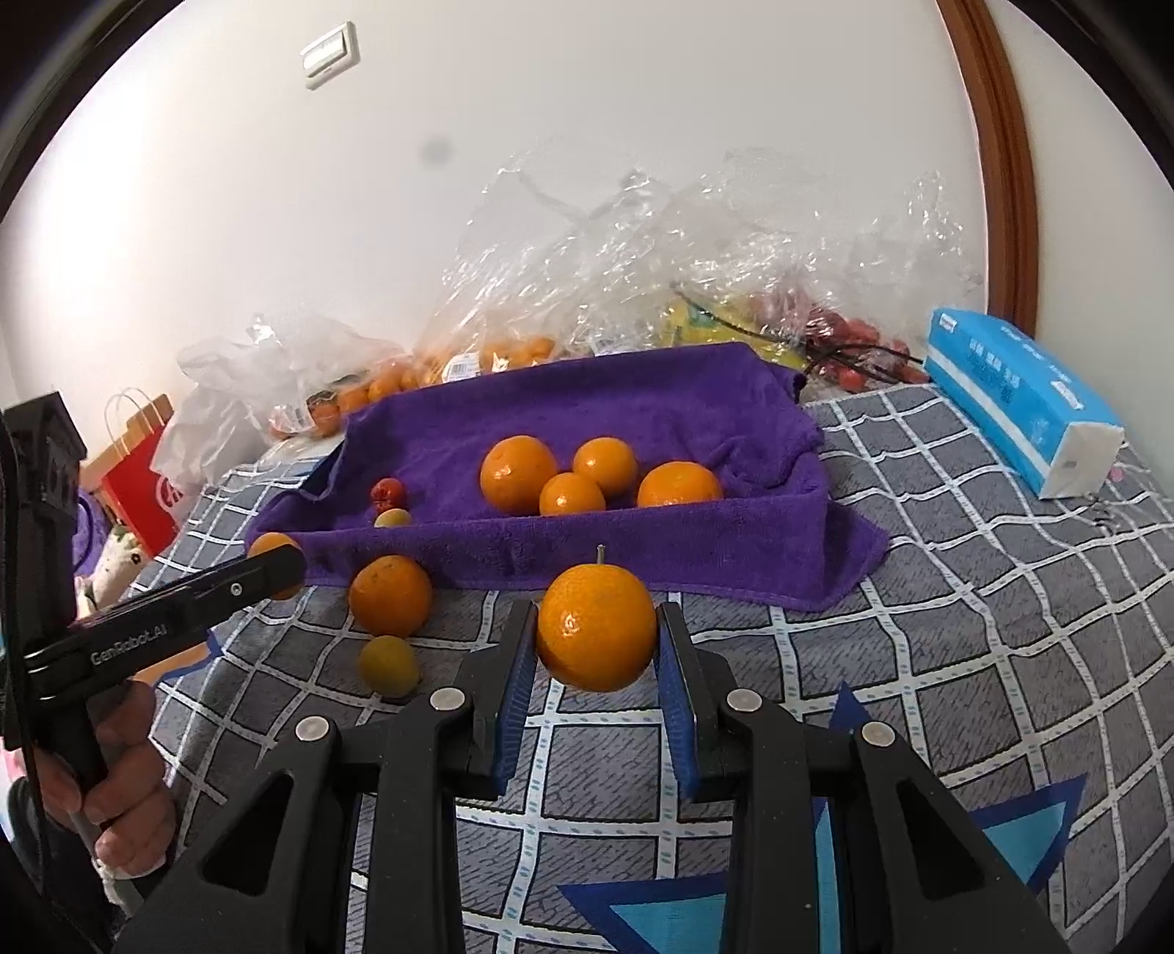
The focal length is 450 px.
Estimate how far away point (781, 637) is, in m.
0.154
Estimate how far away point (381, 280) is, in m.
0.481
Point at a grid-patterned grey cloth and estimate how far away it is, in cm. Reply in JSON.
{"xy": [954, 587], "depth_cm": 14.6}
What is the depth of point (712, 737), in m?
0.068
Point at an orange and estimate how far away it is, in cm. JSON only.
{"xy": [596, 627], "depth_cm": 10.0}
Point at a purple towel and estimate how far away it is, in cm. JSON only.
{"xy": [660, 410], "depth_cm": 32.4}
